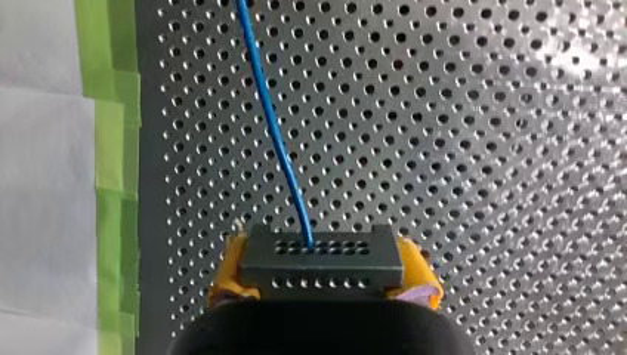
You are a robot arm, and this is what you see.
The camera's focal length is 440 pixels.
1. What's the range from the camera to the point at (256, 99)?
37.0 centimeters
2. Relative to the camera, is the point at (411, 219) nearer than the dark grey connector at pixel (321, 259)?
no
3. Depth of the point at (85, 271) from the viewer?
44.1 centimeters
4. From the camera, how far is the point at (218, 70)?
36.7 centimeters
5. What's the distance to the point at (284, 136) from the camera position?
37.7 centimeters
6. Which would the camera see as farther away: the point at (312, 272) or the point at (533, 117)?
the point at (533, 117)
7. What is the direct line distance between the point at (312, 272) and the dark grey connector at pixel (321, 259)?
0.4 centimeters
